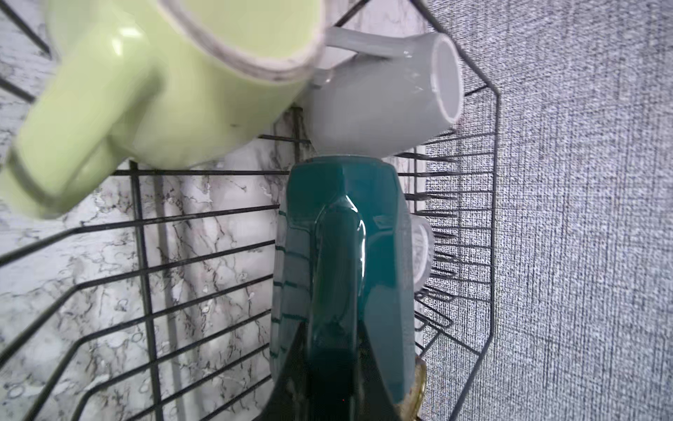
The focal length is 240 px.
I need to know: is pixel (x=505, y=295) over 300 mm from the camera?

yes

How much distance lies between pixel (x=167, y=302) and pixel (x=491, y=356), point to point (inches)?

19.1 in or so.

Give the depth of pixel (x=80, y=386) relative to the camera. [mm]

It's 131 mm away.

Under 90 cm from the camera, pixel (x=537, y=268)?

yes

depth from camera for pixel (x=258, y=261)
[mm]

Close to 206 mm.

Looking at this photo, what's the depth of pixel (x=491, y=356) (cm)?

It's 39.6 cm away.

